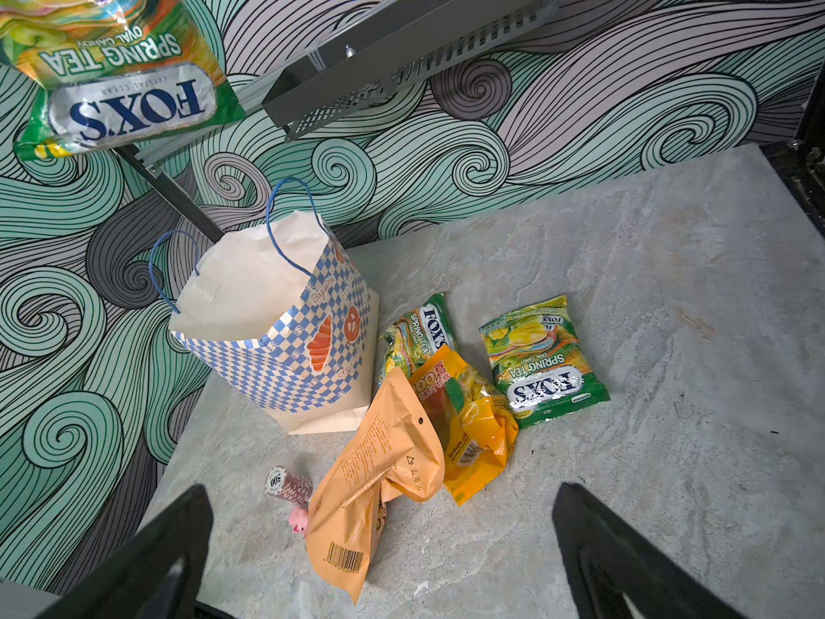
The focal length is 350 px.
Should the gripper translate right or left in the image frame to increase separation from the orange-yellow bag located at x=465, y=405? left
Is the gap between the gripper fingertips and the tan pouch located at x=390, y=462 larger than 20 inches, measured in a straight line? Return a boolean. false
moving the gripper 20 inches forward: do the fingertips end up short of the orange-yellow bag located at x=465, y=405? Return a boolean. false
